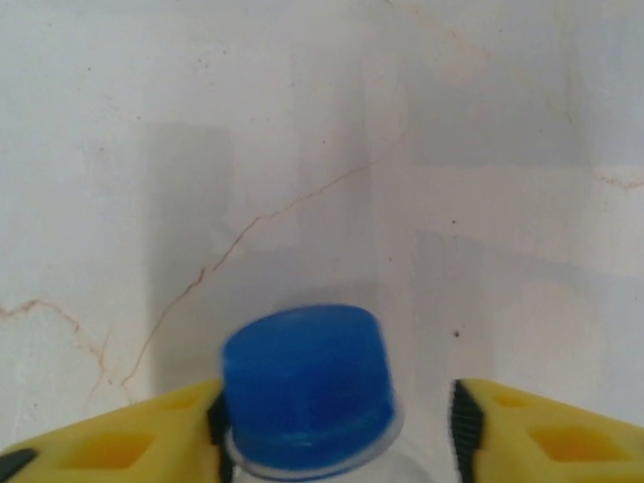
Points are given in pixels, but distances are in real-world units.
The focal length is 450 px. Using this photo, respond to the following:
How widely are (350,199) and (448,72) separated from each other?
0.043 metres

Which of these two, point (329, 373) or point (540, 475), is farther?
point (329, 373)

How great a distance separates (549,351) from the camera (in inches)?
5.54

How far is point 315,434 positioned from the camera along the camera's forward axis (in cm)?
8.0

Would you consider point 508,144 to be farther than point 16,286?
Yes

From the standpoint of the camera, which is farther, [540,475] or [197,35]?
[197,35]

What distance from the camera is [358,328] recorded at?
9.4 centimetres

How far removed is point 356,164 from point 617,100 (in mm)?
91

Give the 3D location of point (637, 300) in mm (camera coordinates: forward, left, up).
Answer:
(151, -109, -20)

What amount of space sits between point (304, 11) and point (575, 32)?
8.2cm

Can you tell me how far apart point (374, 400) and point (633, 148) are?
0.398 feet

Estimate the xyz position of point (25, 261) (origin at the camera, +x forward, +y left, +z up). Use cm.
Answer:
(9.1, 6.0, -0.4)

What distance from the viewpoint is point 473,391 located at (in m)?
0.080

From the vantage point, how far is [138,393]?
102 millimetres

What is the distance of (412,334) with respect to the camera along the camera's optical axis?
0.404 ft

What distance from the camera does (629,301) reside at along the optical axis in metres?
0.150

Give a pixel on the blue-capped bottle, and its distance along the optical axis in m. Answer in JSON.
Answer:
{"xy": [311, 390], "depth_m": 0.080}

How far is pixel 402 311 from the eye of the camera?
0.121 m
